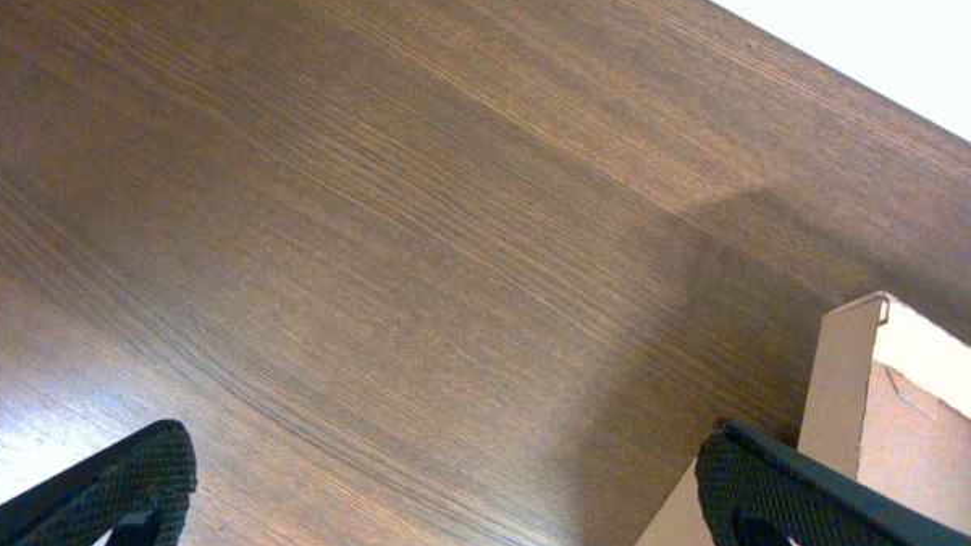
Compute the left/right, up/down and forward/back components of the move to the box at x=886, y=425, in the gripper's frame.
253 millimeters to the right / 150 millimeters down / 162 millimeters forward.
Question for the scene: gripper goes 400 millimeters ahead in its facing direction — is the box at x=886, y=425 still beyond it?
No.
